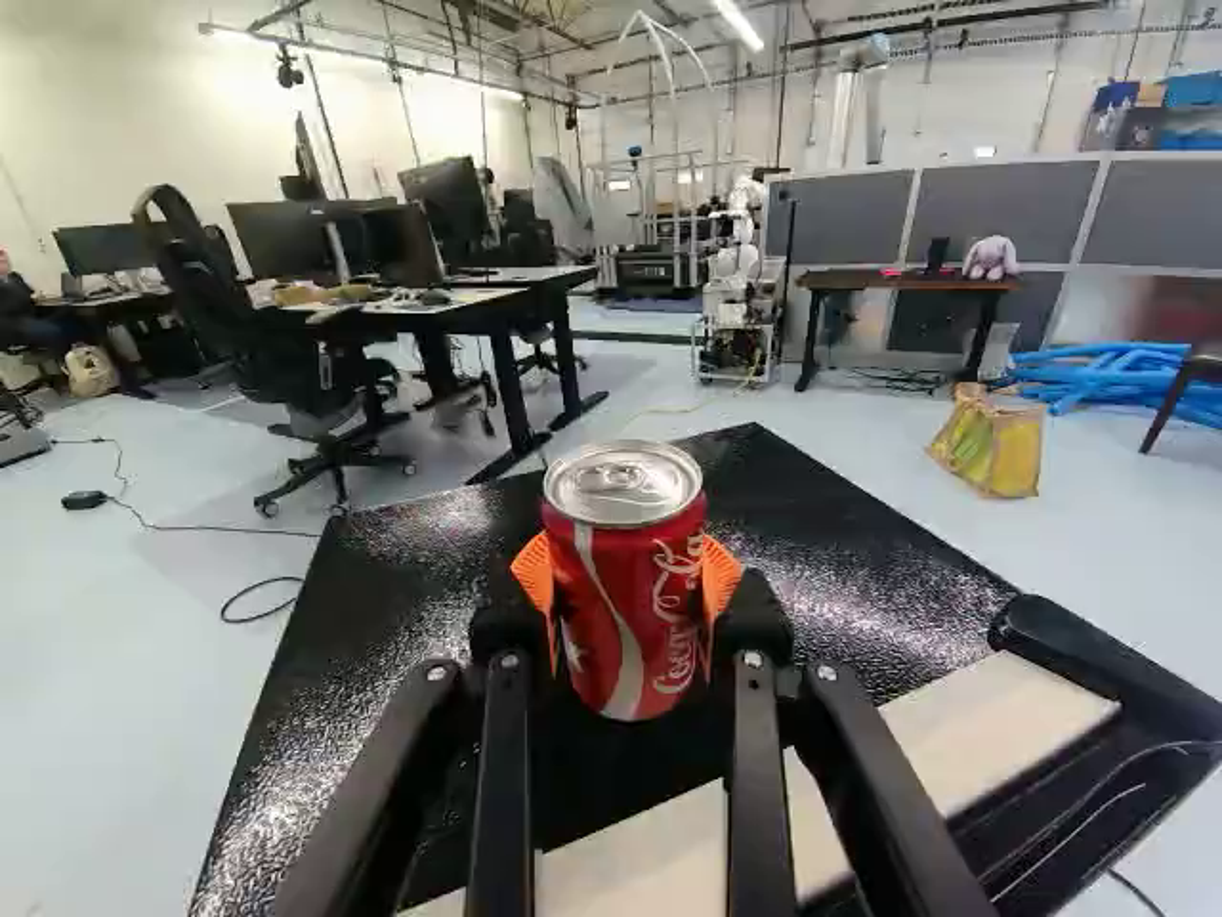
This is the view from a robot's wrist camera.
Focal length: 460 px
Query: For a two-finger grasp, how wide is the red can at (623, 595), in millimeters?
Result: I'd say 52 mm.
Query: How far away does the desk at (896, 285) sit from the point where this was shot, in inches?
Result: About 96.1 in.
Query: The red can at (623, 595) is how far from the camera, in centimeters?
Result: It's about 15.9 cm away.
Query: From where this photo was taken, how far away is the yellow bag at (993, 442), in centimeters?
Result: Its depth is about 175.1 cm.
